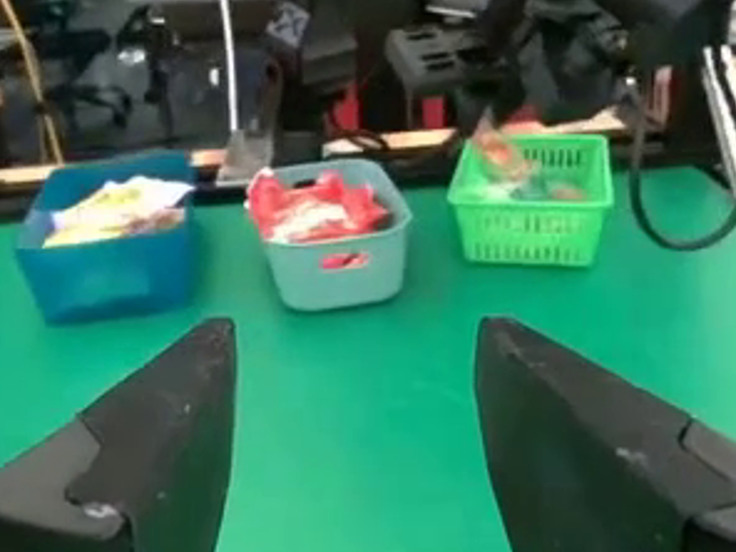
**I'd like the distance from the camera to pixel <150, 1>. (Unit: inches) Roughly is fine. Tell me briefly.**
Its depth is about 44 in.

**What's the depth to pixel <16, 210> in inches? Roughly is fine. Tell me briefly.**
It's about 30 in away.

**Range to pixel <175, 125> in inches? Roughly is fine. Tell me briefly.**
About 128 in from the camera.

